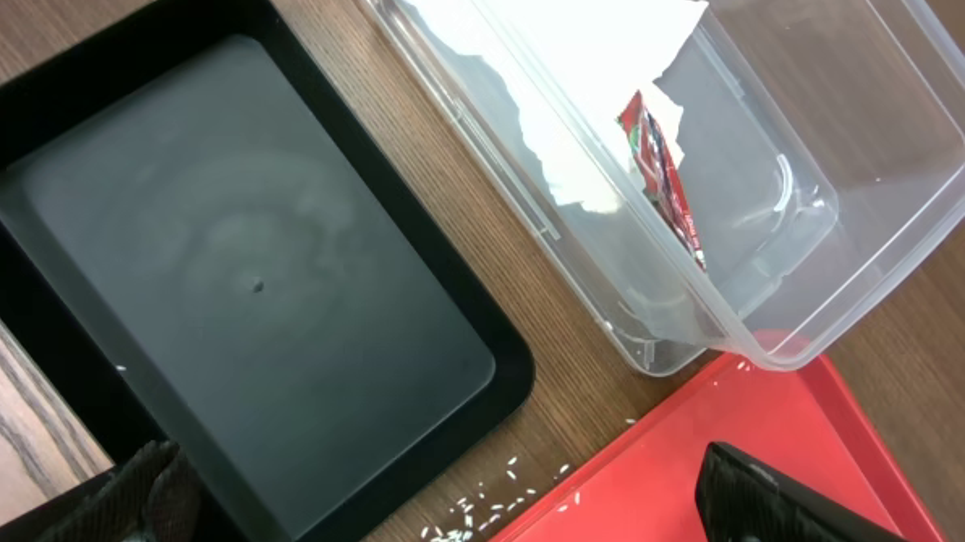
Tell me whether the jaws would still fall short of the red wrapper at (x=664, y=188) once pushed 400 mm along their axis. Return a boolean.
False

How far forward until the jaws are level with the black tray at (x=110, y=233)?
Roughly 190 mm

right of the claw: the black tray at (x=110, y=233)? Return a boolean.
False

Relative to my gripper, is the red wrapper at (x=664, y=188) on the left or the right?
Right

